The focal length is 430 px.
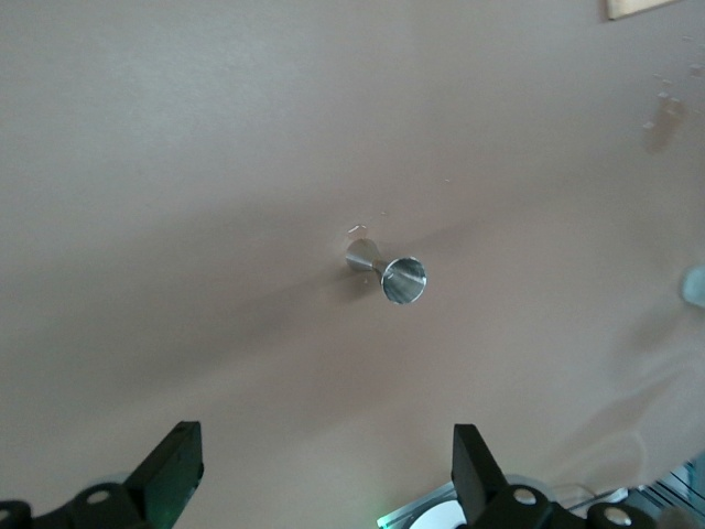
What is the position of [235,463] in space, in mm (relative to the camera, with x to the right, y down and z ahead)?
(-150, 241, 527)

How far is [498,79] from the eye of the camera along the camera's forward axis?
51.6cm

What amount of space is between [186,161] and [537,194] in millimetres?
447

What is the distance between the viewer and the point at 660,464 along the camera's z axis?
2.908ft

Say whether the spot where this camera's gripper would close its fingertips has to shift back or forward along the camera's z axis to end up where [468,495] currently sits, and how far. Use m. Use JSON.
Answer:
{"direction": "back", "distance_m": 0.036}

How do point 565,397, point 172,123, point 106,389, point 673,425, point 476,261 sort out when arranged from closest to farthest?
point 172,123 < point 106,389 < point 476,261 < point 565,397 < point 673,425

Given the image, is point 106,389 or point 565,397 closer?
point 106,389

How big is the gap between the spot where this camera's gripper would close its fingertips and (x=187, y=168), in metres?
0.34

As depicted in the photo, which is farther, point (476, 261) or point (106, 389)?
point (476, 261)

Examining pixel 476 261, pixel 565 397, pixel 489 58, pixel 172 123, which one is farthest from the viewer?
pixel 565 397

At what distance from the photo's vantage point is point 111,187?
0.40 m

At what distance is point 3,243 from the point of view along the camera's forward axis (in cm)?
38.2

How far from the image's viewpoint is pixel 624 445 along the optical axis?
82.3cm

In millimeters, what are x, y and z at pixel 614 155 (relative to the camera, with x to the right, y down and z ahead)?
(375, -165, 615)

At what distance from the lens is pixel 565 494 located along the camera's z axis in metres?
0.80

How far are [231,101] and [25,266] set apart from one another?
0.809ft

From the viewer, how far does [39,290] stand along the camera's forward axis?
40.2 centimetres

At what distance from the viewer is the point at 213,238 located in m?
0.45

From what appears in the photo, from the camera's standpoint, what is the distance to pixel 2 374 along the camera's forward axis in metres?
0.41

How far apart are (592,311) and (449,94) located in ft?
1.41

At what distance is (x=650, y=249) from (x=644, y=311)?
0.11 meters

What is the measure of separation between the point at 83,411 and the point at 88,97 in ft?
1.03

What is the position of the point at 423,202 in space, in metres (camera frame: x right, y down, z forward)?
(0.082, -0.082, 0.524)

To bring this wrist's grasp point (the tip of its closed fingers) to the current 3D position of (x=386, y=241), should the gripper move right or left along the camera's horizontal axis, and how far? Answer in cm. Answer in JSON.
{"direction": "right", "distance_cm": 4.7}

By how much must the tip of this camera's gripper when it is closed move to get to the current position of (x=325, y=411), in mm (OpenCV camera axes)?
(-30, 123, 391)

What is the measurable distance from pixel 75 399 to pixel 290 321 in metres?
0.24
